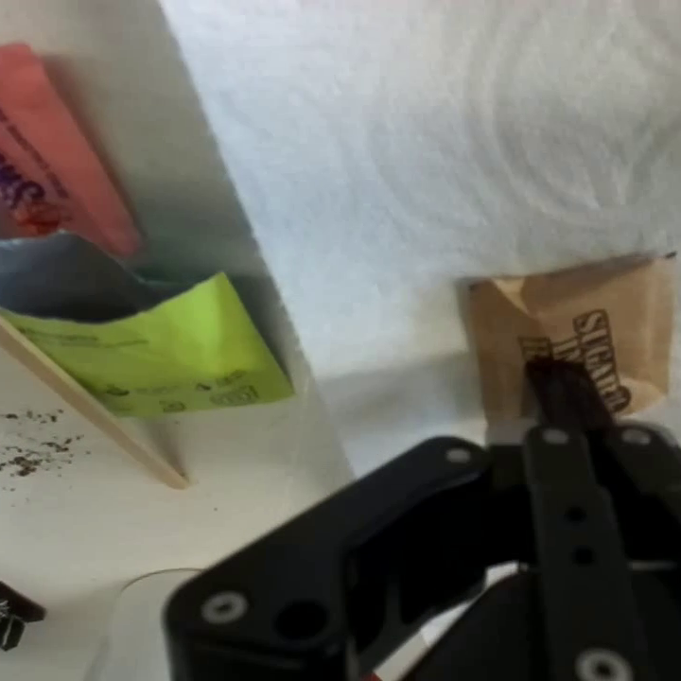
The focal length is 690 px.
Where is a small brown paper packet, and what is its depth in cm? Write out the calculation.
Pixel: (586, 315)
Edges: (476, 347), (671, 334)
Apparent span = sqrt((671 - 476)**2 + (347 - 334)**2) = 195 px
True span ~ 4.6 cm
Depth = focal length * true span / apparent span = 690 * 4.6 / 195 = 16.3 cm
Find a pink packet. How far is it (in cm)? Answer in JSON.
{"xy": [2, 112], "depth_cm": 13.1}
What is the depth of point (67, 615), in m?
0.268
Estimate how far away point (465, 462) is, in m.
0.119
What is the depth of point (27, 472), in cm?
21.3
